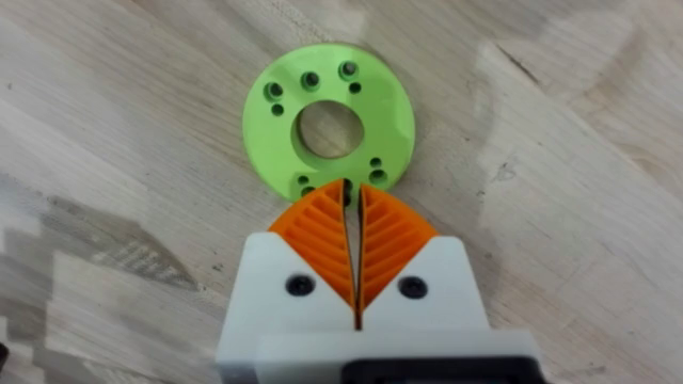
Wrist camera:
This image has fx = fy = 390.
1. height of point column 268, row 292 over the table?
Around 12.3 cm.
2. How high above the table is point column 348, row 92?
Around 1.9 cm.
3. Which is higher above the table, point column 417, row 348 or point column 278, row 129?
Point column 417, row 348.
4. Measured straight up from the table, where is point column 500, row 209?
Around 0.0 cm.
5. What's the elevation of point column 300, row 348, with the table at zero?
Around 14.7 cm.
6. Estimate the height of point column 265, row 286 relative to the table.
Around 12.1 cm.
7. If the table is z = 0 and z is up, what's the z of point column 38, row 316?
Around 0.0 cm.
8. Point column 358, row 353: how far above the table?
Around 14.9 cm.
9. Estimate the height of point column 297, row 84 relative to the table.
Around 1.9 cm.
